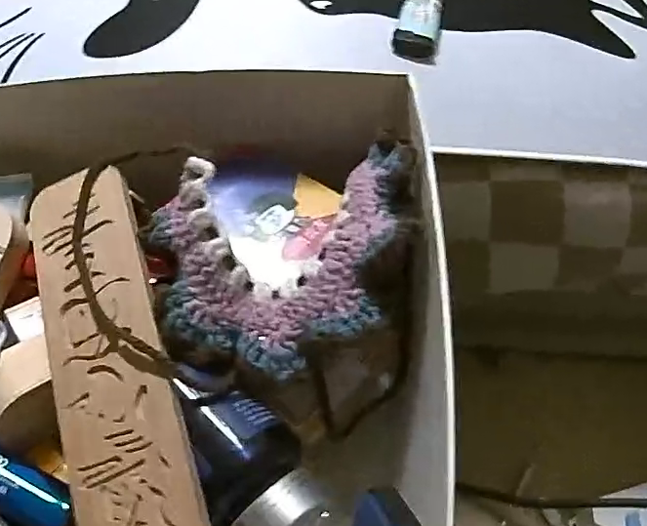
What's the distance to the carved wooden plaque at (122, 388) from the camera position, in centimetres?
19 cm.
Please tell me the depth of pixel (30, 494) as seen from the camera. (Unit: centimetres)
19 cm.
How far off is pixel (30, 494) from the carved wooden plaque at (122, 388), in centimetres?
6 cm.
